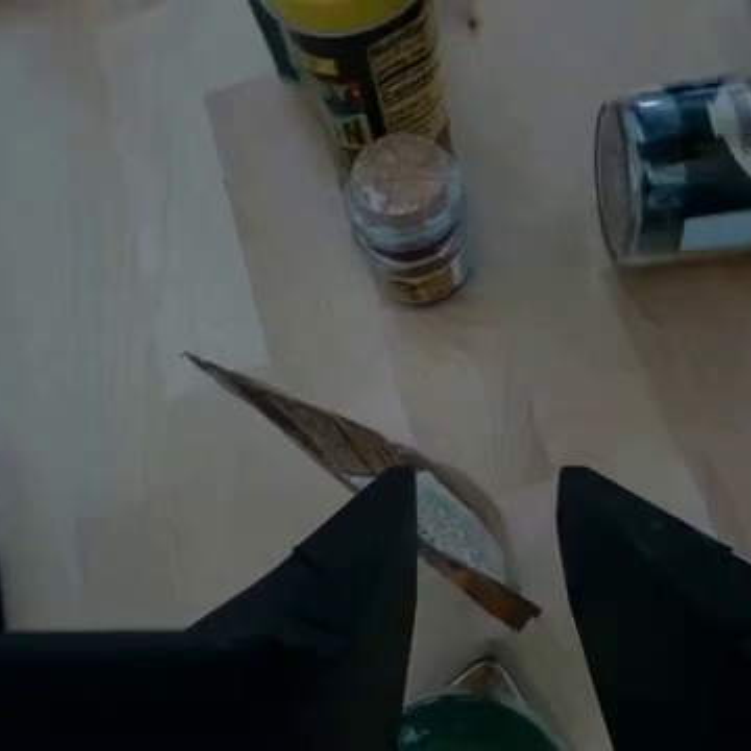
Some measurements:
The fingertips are 12.7 cm off the tabletop.
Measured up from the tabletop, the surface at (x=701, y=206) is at 4.6 cm.
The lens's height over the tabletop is 23.7 cm.
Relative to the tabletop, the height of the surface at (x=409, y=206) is 5.9 cm.
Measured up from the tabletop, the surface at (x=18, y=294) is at 0.0 cm.
